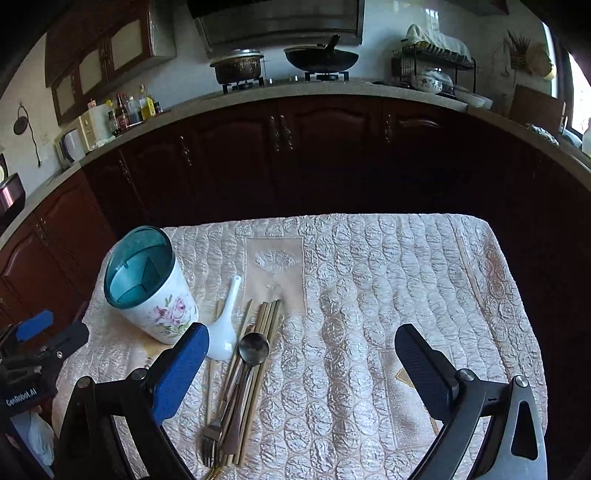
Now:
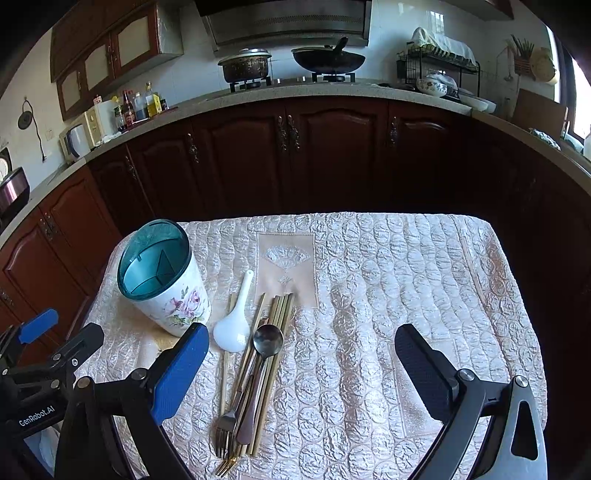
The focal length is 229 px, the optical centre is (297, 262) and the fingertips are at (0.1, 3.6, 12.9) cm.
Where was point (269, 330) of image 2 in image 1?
[254, 338]
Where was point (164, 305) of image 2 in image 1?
[148, 314]
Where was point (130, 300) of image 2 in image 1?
[115, 308]
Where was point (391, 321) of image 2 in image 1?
[383, 328]
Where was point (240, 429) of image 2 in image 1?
[226, 439]
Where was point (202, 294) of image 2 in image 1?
[188, 302]
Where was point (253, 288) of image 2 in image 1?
[240, 295]
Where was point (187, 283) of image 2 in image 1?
[170, 291]
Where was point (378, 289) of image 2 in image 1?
[369, 294]
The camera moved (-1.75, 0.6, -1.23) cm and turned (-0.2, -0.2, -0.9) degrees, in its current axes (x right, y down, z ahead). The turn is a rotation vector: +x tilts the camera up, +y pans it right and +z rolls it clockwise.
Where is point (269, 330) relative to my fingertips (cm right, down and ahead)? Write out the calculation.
In image 1: (254, 338)
Lens distortion: too large to triangulate
Estimated depth ~ 28.7 cm
Right of the camera ~ -3.7 cm
Down from the camera ~ 8.8 cm
Offset = (right, down, depth) - fingertips = (-3.7, 8.8, 28.7) - (0.1, 3.6, 12.9) = (-3.8, 5.2, 15.8) cm
Is that point where the fingertips would close? no
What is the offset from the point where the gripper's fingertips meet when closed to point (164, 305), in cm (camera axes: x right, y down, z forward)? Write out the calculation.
In image 1: (148, 314)
Lens distortion: too large to triangulate
Estimated depth ~ 24.5 cm
Right of the camera ~ -16.5 cm
Down from the camera ~ 5.3 cm
Offset = (right, down, depth) - fingertips = (-16.5, 5.3, 24.5) - (0.1, 3.6, 12.9) = (-16.6, 1.7, 11.6) cm
Is that point where the fingertips would close? no
